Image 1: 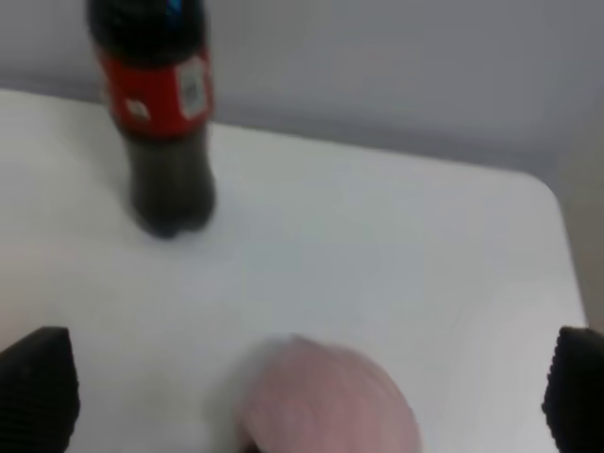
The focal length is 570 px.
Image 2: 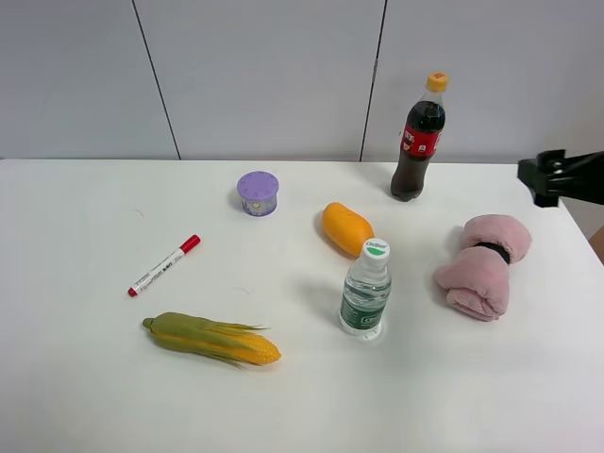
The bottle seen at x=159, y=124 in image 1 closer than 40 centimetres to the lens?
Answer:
Yes
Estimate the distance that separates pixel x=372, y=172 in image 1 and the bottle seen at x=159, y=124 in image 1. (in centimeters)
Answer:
21.0 centimetres
